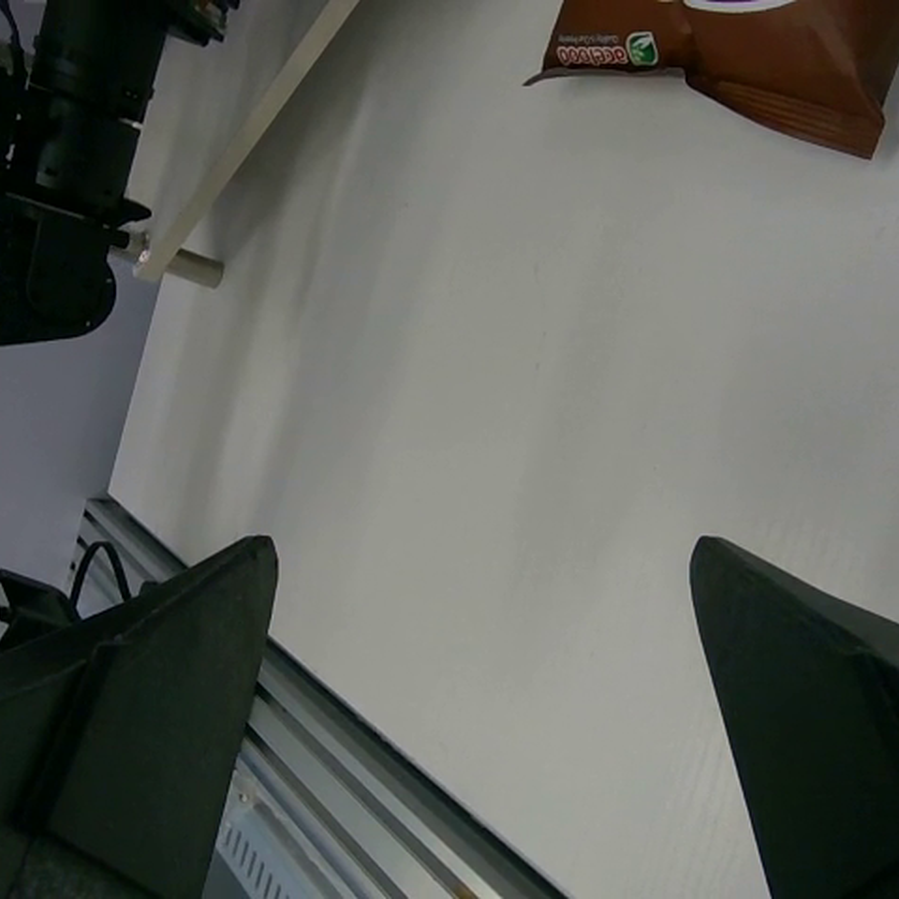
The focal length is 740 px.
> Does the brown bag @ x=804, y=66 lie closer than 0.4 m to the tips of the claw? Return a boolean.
True
